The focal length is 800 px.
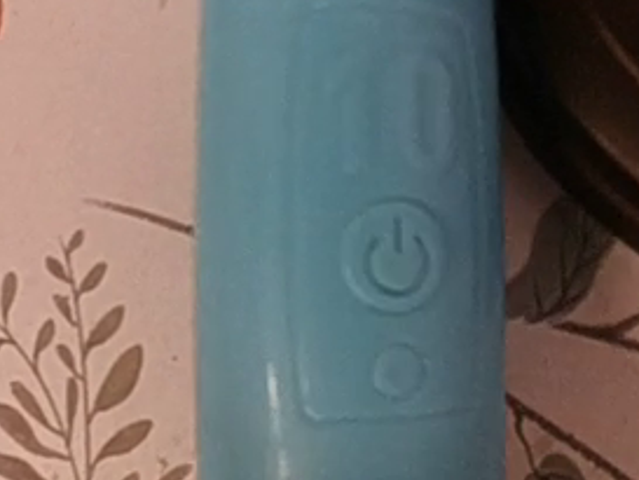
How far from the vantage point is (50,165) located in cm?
12.1

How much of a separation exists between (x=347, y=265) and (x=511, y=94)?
0.044 m

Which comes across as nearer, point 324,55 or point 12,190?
point 324,55

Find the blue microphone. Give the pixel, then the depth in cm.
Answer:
[349, 169], 7.4 cm

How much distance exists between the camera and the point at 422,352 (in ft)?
0.246

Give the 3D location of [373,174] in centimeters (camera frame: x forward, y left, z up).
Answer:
(7.4, -0.5, 0.6)

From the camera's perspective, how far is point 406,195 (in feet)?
0.245

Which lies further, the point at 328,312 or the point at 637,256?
the point at 637,256

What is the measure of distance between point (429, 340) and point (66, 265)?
0.214ft

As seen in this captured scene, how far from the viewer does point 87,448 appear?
0.113 metres

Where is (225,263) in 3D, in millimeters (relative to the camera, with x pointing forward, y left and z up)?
(79, 9, -2)

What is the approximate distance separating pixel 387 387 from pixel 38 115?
0.257 feet

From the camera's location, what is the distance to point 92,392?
0.114 metres

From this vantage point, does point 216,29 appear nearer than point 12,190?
Yes

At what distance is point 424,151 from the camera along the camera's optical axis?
0.075 meters

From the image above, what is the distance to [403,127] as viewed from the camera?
75mm

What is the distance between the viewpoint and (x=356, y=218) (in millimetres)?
74
